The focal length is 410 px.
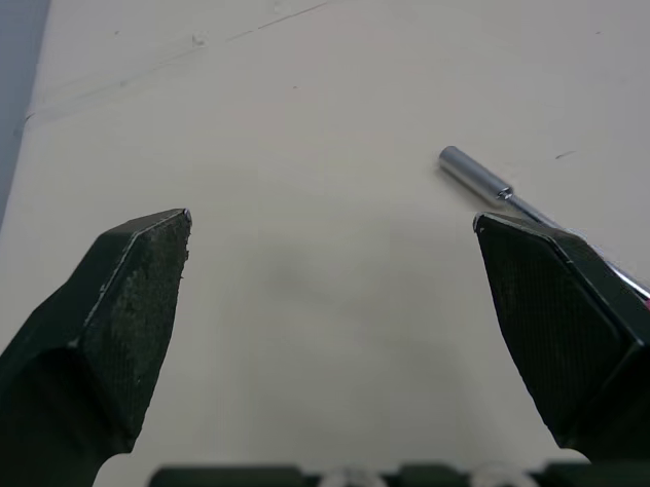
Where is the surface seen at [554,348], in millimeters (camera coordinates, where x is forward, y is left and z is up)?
(68, -40, -18)

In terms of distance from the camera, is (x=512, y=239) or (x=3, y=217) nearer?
(x=512, y=239)

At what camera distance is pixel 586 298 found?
61mm

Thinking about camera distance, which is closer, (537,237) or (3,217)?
(537,237)

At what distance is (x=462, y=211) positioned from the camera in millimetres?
148

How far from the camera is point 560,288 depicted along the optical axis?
0.067 meters

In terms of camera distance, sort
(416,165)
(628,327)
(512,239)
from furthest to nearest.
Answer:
(416,165) → (512,239) → (628,327)

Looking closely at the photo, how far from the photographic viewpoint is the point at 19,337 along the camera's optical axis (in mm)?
55

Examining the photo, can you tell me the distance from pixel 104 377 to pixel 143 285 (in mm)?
18

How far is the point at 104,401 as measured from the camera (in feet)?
0.195

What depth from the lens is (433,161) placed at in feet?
0.555

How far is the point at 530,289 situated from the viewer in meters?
0.075

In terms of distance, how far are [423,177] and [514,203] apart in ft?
0.123

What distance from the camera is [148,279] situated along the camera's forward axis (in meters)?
0.073

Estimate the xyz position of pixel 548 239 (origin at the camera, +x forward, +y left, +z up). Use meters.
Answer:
(0.071, -0.040, 0.001)

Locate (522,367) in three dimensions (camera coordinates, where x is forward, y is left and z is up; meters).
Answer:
(0.077, -0.039, -0.024)

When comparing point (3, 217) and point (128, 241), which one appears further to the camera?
point (3, 217)

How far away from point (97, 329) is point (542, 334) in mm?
74

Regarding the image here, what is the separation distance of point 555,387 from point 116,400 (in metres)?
0.073

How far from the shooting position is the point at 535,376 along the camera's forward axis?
0.074m

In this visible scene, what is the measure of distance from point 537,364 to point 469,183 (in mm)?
95

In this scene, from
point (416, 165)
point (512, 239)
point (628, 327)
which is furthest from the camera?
point (416, 165)
